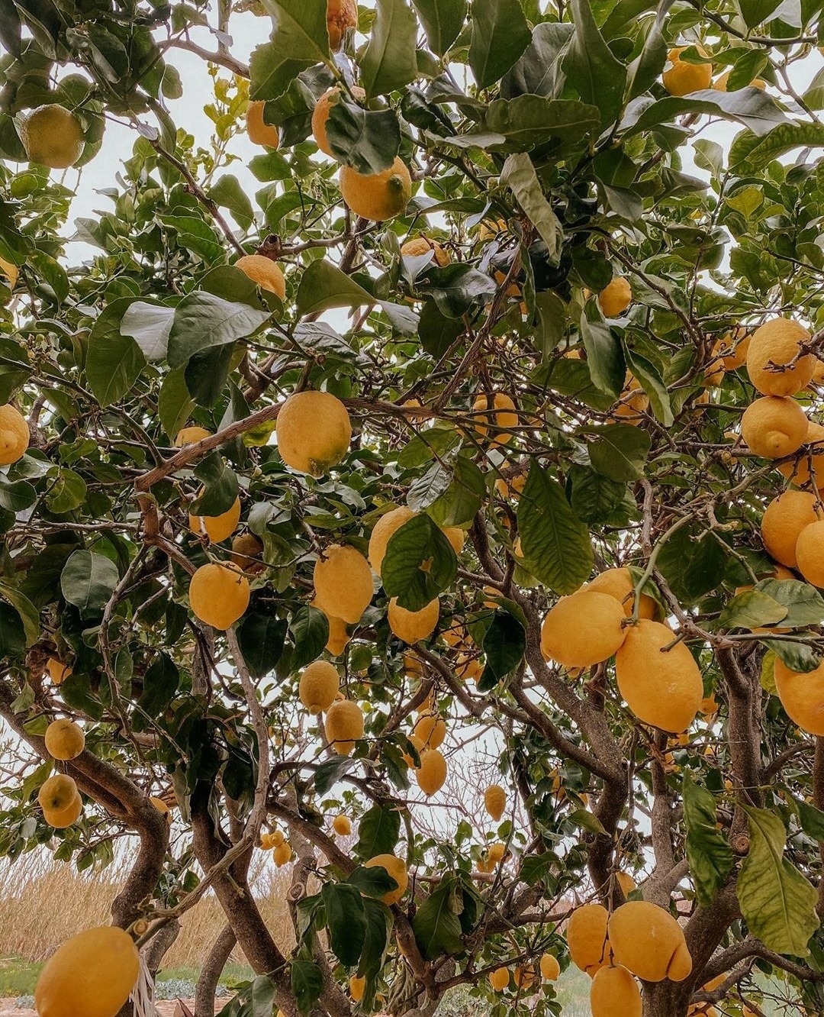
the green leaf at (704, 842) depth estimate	26.7 in
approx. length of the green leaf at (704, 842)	3.9 in
